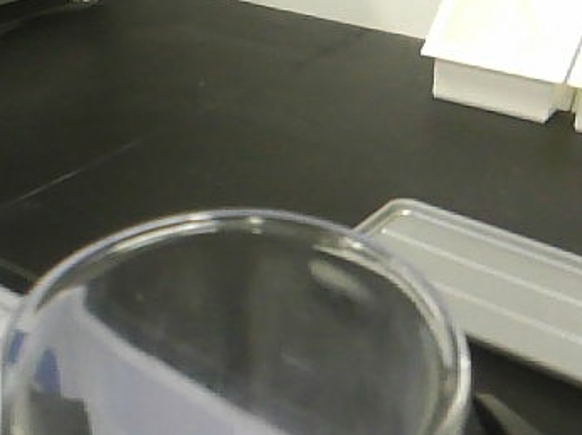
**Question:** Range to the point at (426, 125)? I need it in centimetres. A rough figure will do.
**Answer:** I'd estimate 90 cm.

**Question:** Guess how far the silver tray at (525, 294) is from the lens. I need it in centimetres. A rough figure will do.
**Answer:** Roughly 61 cm.

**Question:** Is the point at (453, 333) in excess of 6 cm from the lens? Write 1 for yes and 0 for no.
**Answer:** 1

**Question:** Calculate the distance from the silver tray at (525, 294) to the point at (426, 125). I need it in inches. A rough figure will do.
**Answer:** About 13 in.

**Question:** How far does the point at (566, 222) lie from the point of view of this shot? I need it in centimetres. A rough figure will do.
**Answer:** Estimated at 73 cm.

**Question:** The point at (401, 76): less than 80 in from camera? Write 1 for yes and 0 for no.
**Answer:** 1

